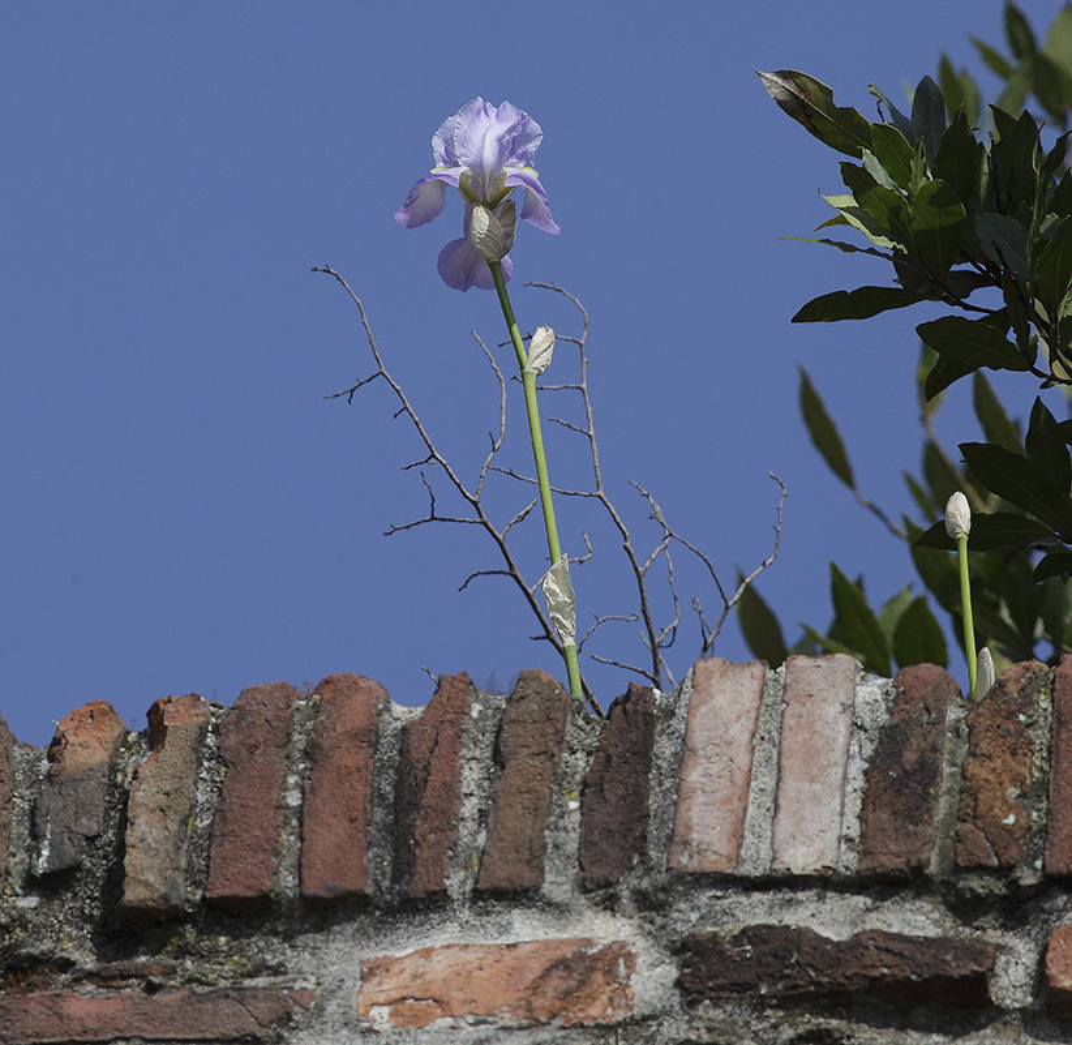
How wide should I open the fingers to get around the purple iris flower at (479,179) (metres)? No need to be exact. 0.09 metres
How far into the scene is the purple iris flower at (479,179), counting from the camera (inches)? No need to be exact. 62 inches
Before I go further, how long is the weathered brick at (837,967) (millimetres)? 185 millimetres
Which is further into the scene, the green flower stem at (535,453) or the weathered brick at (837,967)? The green flower stem
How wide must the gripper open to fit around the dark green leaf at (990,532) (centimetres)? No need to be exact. 3 centimetres
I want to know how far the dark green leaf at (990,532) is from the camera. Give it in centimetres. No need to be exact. 160 centimetres
